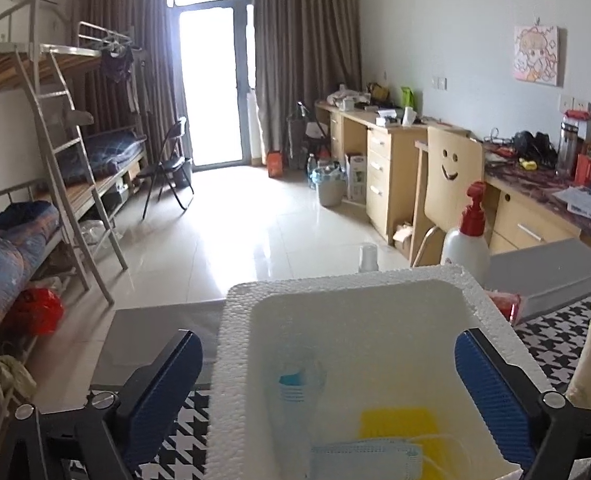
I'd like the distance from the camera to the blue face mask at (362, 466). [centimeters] 19.8
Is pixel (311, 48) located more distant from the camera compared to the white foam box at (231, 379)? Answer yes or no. yes
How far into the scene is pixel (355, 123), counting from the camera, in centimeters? 242.7
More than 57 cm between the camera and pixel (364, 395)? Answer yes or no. no
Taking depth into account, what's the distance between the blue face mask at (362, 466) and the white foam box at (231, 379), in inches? 5.4
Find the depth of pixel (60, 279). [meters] 1.650
